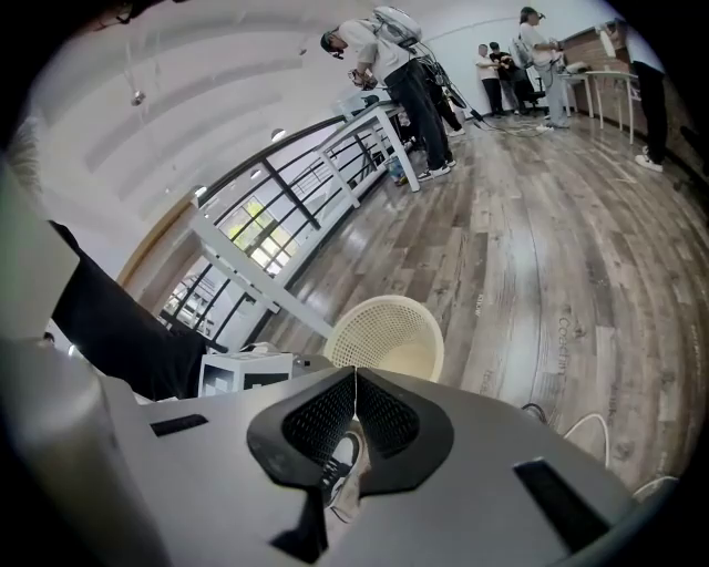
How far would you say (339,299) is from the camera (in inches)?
35.81

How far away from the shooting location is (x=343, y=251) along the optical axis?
1.223 metres

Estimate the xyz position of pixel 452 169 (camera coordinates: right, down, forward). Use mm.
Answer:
(864, -1033, 1186)

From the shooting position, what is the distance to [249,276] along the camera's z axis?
467 mm

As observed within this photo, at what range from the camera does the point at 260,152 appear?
1.080 m

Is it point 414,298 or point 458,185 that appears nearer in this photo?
point 414,298

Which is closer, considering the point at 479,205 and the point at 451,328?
the point at 451,328

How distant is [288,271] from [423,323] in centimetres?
127.5

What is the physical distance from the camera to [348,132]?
106.5 centimetres

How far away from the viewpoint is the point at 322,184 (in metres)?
1.546

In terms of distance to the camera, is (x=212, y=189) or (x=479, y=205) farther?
(x=212, y=189)

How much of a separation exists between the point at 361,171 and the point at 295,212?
1.208m

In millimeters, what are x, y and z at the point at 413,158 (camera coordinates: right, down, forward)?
(811, -1766, 1920)

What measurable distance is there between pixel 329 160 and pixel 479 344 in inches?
69.89

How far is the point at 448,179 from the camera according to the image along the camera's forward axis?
1.113m

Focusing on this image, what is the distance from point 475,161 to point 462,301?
1.475m

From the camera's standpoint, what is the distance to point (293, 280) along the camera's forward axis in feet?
4.436

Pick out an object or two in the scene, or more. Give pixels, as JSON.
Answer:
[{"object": "wastebasket", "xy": [388, 338]}, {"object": "white railing", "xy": [267, 260]}]
